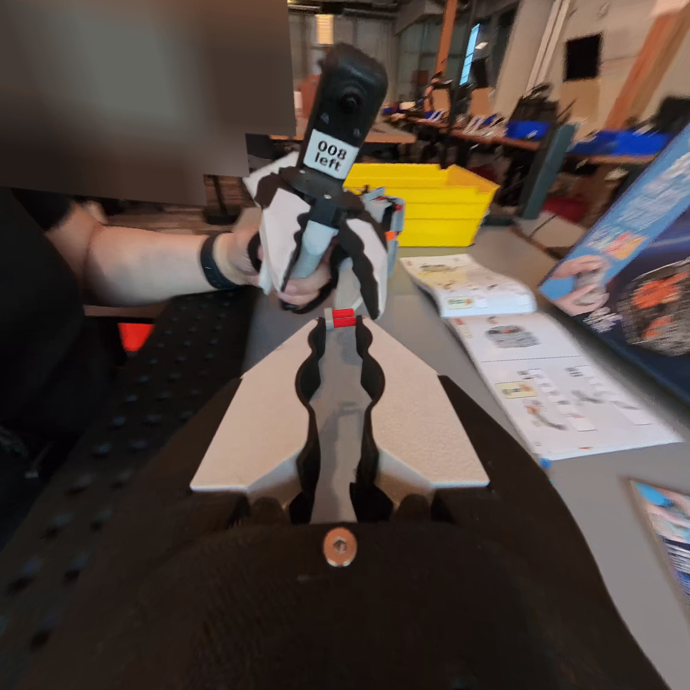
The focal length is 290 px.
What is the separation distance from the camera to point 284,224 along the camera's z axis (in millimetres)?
172

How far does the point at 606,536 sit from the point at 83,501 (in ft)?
1.03

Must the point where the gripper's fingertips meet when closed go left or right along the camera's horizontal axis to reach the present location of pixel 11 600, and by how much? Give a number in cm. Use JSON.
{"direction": "left", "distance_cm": 15.0}

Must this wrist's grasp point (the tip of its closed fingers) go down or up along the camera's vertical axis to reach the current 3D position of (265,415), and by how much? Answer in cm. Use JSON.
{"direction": "down", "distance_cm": 3.3}

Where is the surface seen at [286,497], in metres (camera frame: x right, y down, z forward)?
(-0.015, 0.038, 0.072)

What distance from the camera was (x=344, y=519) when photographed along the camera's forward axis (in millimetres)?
183

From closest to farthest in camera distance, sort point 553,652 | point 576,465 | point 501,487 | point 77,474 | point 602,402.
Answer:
point 553,652 → point 501,487 → point 77,474 → point 576,465 → point 602,402

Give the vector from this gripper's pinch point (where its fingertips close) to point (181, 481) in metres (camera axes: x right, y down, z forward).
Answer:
(-0.035, 0.044, -0.089)

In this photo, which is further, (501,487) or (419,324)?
(419,324)

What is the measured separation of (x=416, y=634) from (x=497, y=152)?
380.1 cm

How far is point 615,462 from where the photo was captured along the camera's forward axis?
0.22m

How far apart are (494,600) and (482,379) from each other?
0.855 feet

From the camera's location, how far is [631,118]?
207.3 centimetres

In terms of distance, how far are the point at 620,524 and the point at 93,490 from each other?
1.068 ft

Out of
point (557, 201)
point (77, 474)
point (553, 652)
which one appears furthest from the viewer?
point (557, 201)

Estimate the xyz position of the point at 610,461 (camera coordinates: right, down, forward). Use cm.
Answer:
(20.1, 8.8, 21.9)

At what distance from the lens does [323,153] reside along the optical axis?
0.778 feet

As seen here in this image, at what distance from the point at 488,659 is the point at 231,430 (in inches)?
2.56

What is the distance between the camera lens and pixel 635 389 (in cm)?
27.5

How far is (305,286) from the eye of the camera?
263 millimetres

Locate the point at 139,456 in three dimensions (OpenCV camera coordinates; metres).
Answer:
(-0.132, 0.071, 0.186)

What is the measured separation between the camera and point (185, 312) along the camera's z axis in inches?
12.31

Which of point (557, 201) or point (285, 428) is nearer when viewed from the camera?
point (285, 428)

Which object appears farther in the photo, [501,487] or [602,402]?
[602,402]

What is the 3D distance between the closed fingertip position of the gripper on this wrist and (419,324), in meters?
0.21

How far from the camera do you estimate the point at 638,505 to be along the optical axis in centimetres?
19.5

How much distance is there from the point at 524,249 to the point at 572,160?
2.02 metres
